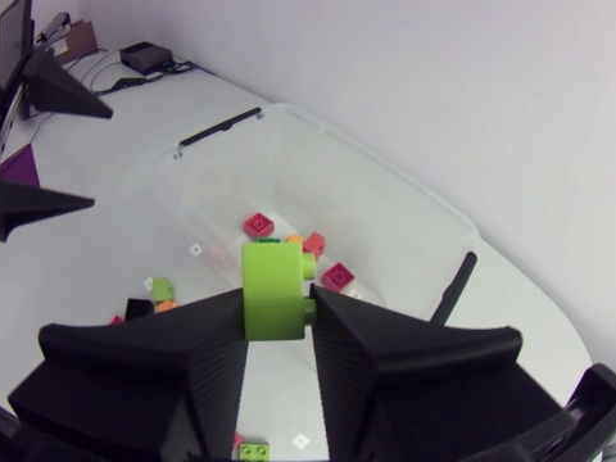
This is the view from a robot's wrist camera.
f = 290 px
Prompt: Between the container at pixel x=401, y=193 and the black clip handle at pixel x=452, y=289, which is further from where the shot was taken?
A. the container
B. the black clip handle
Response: A. the container

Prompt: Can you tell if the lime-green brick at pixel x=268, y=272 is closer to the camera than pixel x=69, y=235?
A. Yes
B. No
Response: A. Yes

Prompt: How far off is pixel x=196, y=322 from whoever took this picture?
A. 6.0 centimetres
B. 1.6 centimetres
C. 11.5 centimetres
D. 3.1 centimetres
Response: A. 6.0 centimetres

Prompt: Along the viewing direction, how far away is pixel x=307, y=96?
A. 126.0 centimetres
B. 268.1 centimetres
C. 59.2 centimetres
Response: C. 59.2 centimetres

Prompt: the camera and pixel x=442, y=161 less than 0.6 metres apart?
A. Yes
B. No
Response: A. Yes

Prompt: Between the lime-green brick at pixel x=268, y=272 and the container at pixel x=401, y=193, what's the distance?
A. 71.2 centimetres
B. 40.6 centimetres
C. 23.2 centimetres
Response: C. 23.2 centimetres

